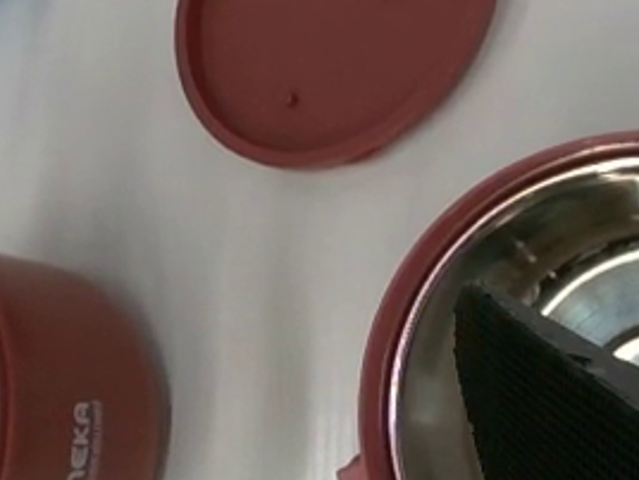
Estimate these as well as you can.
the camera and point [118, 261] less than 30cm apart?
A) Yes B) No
B
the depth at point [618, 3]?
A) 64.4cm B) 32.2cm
B
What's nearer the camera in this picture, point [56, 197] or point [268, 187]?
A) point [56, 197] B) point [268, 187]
B
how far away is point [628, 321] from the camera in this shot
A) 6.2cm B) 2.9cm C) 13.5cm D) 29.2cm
D
